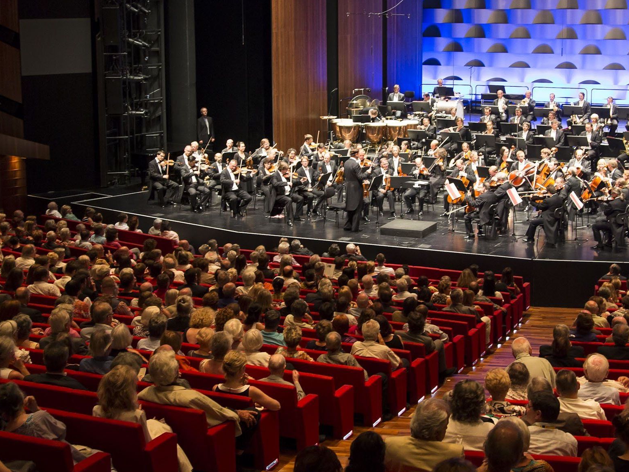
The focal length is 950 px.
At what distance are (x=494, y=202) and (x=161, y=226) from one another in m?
4.93

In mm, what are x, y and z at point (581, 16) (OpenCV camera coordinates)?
(7393, -6070, 25727)

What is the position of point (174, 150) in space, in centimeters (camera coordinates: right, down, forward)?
(-281, -172, 1922)

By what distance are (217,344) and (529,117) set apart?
15649 millimetres

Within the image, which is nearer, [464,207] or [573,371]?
[573,371]

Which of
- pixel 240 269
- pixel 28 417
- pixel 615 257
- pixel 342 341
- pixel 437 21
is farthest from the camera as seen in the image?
pixel 437 21

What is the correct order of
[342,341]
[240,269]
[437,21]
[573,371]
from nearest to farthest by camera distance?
1. [573,371]
2. [342,341]
3. [240,269]
4. [437,21]

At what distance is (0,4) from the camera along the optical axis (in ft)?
50.6

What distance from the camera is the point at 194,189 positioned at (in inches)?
604

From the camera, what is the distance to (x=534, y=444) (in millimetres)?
4195

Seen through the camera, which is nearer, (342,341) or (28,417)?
(28,417)

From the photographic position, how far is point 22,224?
11.3 m

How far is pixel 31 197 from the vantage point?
16.1 meters

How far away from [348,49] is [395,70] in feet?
9.88

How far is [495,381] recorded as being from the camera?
188 inches

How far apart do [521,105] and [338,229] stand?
8.27 m

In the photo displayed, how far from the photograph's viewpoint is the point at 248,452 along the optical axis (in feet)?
17.8

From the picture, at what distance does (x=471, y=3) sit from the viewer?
27.0 m

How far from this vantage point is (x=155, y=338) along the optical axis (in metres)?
6.05

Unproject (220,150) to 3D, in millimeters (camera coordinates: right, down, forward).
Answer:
(-1960, -1796, 20004)

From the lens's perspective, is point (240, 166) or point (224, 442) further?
point (240, 166)

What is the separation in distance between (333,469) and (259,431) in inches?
74.3

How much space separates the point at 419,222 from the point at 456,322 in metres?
5.89
